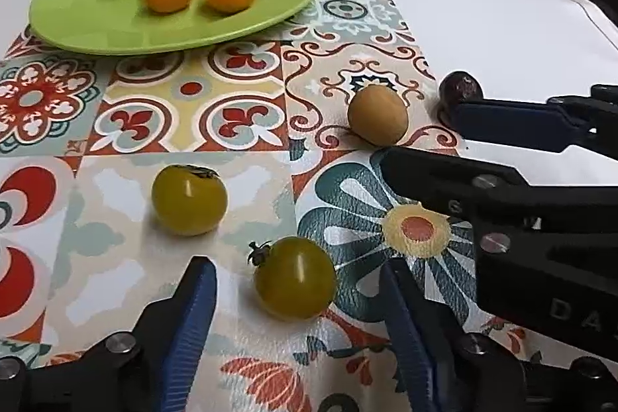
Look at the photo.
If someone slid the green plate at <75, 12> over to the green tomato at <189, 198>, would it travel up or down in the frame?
down
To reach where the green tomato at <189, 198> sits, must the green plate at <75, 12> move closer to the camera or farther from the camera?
closer
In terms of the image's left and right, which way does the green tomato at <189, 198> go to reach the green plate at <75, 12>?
left
